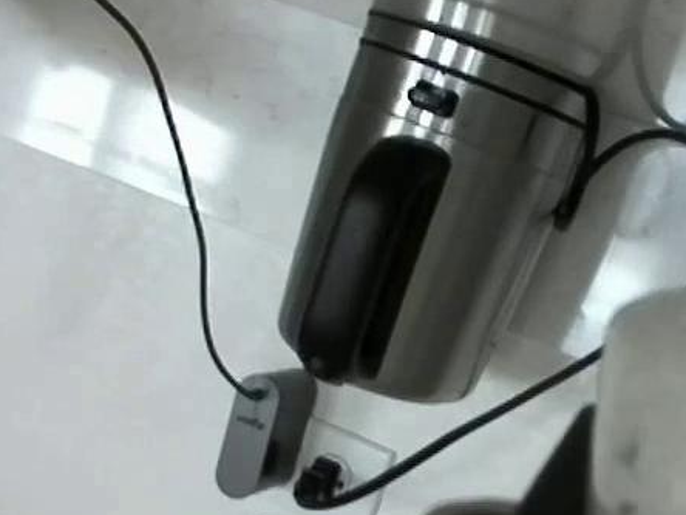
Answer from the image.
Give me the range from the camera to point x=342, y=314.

Maybe 55.0 cm.

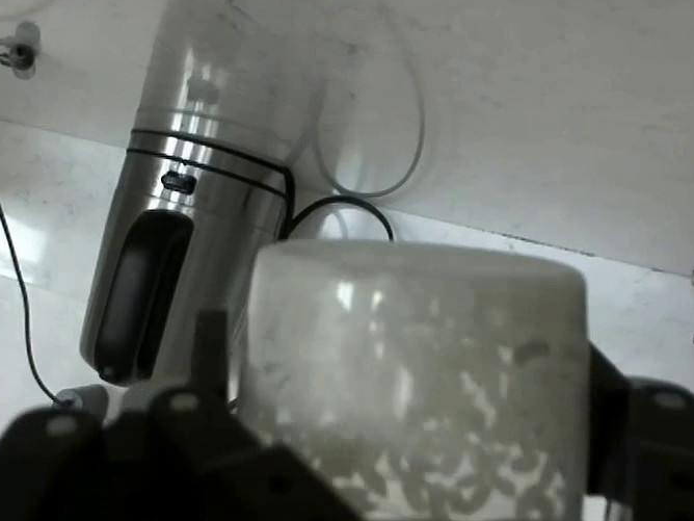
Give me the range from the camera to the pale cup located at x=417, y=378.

Maybe 12.2 cm.

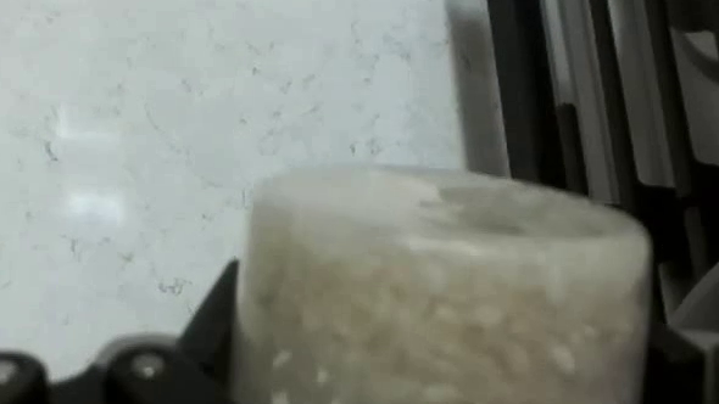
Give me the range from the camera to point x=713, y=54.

Maybe 41.8 cm.

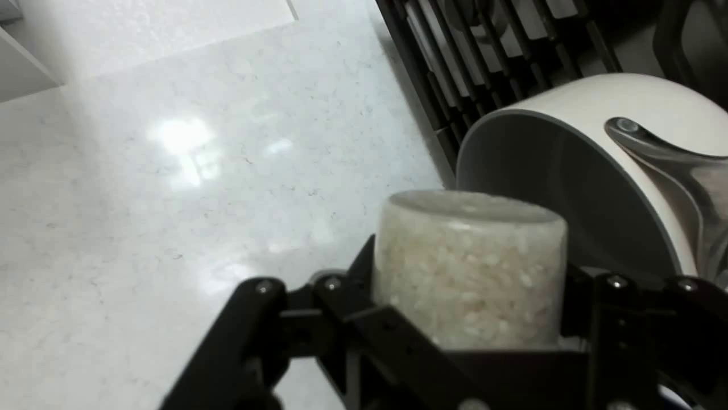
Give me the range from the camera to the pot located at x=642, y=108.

Maybe 24.3 cm.

